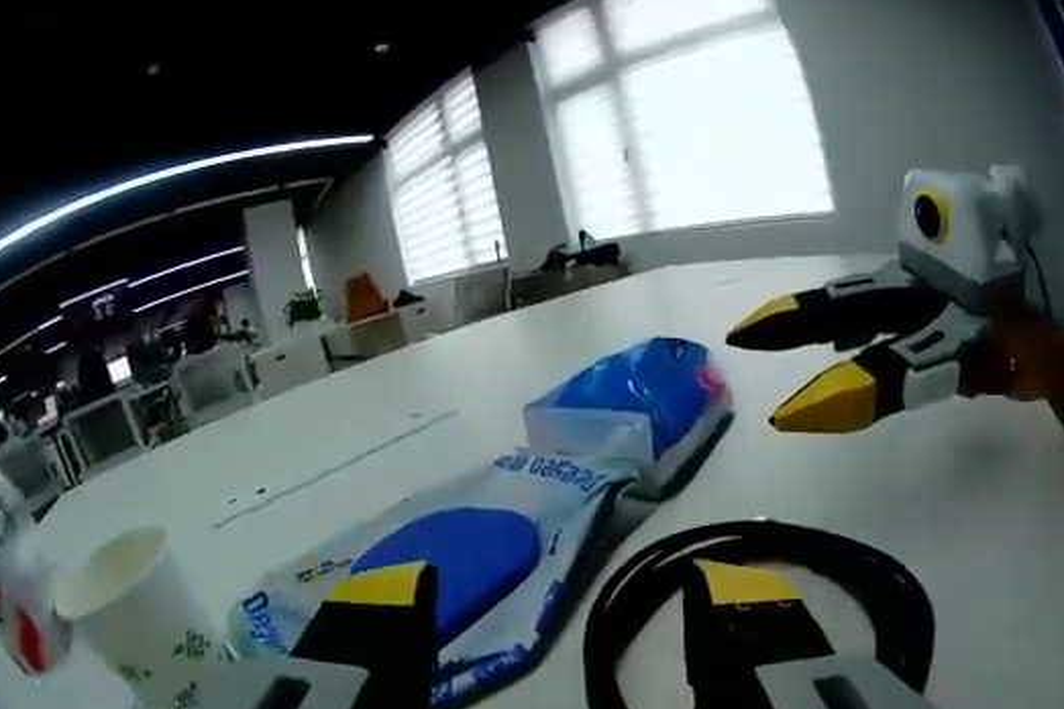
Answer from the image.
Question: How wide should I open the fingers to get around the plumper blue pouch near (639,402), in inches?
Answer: 3.6 in.

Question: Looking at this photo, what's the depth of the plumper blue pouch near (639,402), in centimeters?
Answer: 24.8 cm.

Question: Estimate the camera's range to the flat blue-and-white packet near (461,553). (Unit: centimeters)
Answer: 19.7 cm.

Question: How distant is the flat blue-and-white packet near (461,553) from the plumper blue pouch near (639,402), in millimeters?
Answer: 129 mm.

